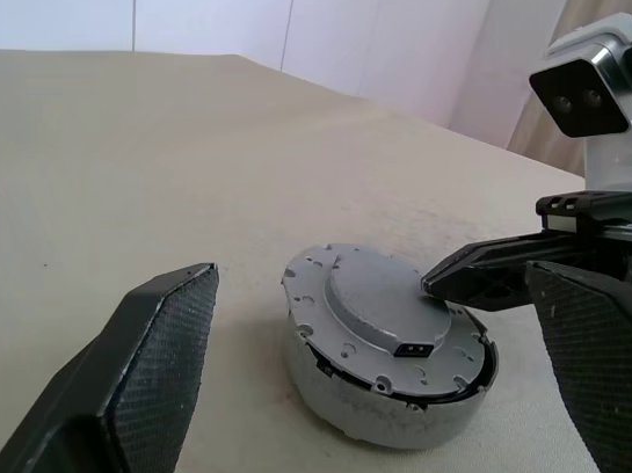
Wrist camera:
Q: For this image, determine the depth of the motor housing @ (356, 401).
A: 15.1 cm
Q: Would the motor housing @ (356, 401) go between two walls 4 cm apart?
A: nope
